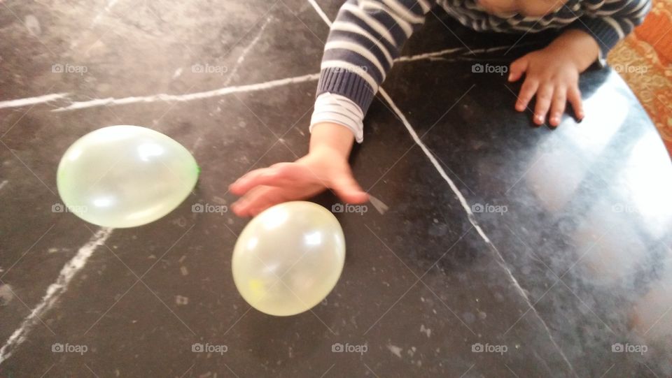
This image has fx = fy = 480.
- Say the depth of the inflated balloon @ 124,175.
- 16.1 inches
- camera to the spot at 610,224 distance pls
- 18.8 inches
- What depth would a depth sensor at the camera report for the spot at 178,59?
- 20.7 inches
- Compute the depth of the spot at 408,310 in camera coordinates.
- 17.0 inches
- Does the gap between the lens and the spot at 493,226 exceed 8.2 inches? Yes or no?
- yes
- Give me the direct distance from the inflated balloon @ 124,175 to the spot at 178,59.
- 6.9 inches
- distance from the spot at 493,226 to the spot at 408,310?
- 4.7 inches
